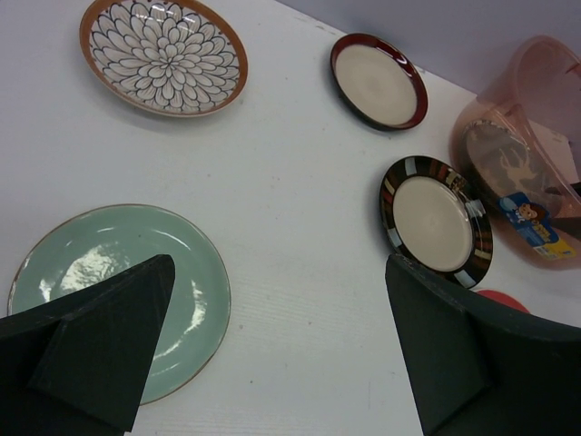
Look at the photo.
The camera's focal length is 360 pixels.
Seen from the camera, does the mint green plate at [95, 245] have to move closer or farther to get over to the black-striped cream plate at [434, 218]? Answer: farther
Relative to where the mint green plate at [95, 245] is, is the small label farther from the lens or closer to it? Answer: farther
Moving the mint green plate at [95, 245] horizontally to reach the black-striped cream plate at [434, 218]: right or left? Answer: right
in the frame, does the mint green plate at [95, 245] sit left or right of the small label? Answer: left
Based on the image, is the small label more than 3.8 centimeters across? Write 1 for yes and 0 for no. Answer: 1
